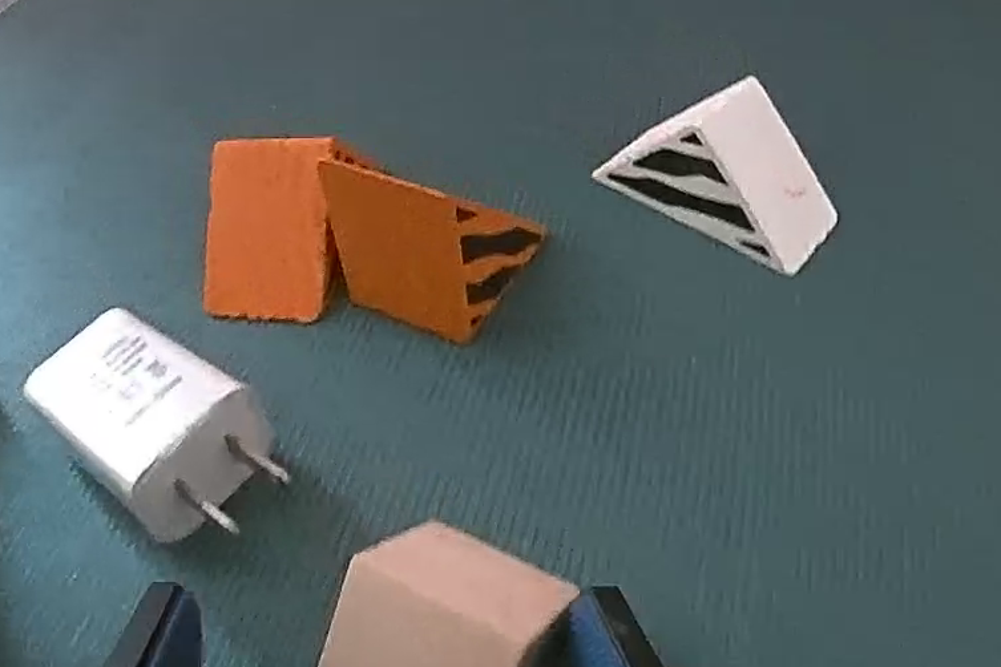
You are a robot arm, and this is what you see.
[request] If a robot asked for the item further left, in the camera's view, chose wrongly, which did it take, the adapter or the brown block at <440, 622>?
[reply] the brown block
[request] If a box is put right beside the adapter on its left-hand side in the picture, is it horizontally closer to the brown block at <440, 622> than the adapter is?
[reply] no
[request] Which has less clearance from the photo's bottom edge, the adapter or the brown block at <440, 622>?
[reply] the brown block
